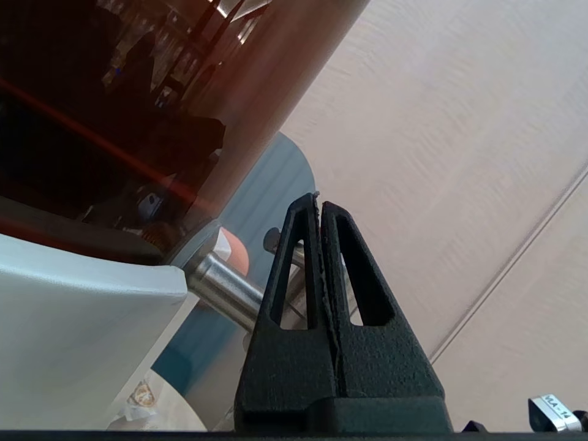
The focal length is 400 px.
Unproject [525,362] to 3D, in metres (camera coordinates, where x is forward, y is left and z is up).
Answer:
(0.958, -0.547, -0.336)

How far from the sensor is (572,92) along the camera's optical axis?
0.896m

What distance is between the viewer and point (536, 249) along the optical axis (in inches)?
36.61

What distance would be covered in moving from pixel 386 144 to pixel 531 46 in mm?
374

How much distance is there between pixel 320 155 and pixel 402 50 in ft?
0.931

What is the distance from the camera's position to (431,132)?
35.13 inches

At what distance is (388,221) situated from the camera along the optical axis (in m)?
0.910

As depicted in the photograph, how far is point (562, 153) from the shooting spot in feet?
2.982

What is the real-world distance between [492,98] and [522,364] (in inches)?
24.42

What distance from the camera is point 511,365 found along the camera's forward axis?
0.958m

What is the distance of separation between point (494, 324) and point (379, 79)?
62.1 cm

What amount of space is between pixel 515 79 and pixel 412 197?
335 millimetres

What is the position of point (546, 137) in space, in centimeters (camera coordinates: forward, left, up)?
(90.4, -55.7, 18.3)

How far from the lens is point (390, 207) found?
35.71 inches

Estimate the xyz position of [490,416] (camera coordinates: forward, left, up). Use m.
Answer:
(0.964, -0.470, -0.470)

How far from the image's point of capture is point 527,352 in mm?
955

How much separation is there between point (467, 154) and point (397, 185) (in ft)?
0.550

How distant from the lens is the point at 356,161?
89.3 centimetres
